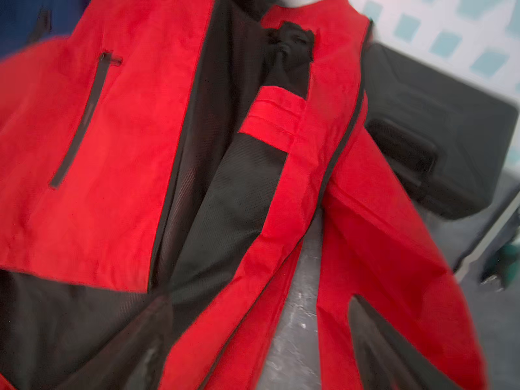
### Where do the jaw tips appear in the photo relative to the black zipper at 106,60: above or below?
In the photo, the jaw tips are below the black zipper at 106,60.

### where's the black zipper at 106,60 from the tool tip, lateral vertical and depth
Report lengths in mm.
Shift 212 mm left, 101 mm up and 273 mm forward.

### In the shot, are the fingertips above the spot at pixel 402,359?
Yes.

